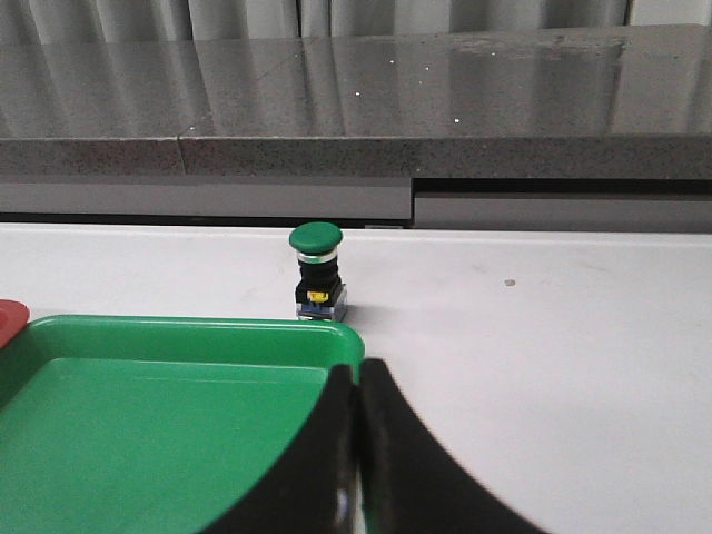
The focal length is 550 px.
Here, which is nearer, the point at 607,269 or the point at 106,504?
the point at 106,504

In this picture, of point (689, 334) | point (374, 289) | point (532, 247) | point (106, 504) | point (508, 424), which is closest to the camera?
point (106, 504)

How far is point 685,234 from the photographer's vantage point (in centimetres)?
51.7

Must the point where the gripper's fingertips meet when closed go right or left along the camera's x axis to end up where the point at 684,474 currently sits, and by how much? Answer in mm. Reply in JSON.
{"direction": "right", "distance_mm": 172}

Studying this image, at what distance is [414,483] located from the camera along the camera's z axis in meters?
0.070

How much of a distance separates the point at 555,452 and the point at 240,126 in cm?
40.9

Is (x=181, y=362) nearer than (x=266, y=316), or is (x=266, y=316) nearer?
(x=181, y=362)

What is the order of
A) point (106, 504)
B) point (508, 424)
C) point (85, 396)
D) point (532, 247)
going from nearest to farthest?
point (106, 504) → point (508, 424) → point (85, 396) → point (532, 247)

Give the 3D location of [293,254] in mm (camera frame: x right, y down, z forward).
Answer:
(-56, 0, 519)

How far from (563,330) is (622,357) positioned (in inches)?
1.65

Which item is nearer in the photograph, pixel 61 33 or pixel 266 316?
pixel 266 316

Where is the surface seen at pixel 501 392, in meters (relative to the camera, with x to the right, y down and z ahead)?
(0.095, 0.088, 0.350)

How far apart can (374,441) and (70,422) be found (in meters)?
0.329

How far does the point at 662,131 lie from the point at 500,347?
0.246 m

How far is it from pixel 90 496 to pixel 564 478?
9.97 inches

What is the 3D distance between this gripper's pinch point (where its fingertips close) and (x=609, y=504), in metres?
0.226

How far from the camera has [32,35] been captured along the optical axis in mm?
1085

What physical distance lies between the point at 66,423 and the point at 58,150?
1.027 feet

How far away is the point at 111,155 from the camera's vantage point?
21.40 inches

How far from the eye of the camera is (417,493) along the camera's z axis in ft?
0.223

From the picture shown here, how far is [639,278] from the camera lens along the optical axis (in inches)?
17.79

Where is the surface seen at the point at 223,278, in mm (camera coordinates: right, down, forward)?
(-115, 22, 489)

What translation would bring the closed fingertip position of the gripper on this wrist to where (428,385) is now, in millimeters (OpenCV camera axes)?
(47, 54, 242)

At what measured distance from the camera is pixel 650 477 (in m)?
0.291

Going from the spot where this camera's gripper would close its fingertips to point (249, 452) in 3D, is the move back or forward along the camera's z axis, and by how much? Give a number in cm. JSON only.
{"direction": "forward", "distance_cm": 20.1}

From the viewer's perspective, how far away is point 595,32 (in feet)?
2.960

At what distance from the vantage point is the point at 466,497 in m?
0.066
